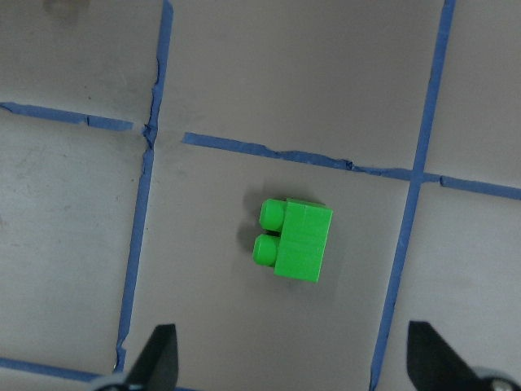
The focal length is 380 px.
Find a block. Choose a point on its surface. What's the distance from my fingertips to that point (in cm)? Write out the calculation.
Where the fingertips would meet: at (289, 331), depth ≈ 16.0 cm
Block: at (291, 248), depth ≈ 31.1 cm
Ahead = object depth − fingertip depth = 31.1 − 16.0 = 15.1 cm
Right of the fingertips ≈ 1.3 cm
Down from the fingertips ≈ -1.4 cm
Distance = √(ahead² + right² + down²) = √(15.1² + 1.3² + (-1.4)²) = 15.2 cm
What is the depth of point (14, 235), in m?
0.35
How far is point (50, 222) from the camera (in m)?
0.35
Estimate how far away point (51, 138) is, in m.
0.34
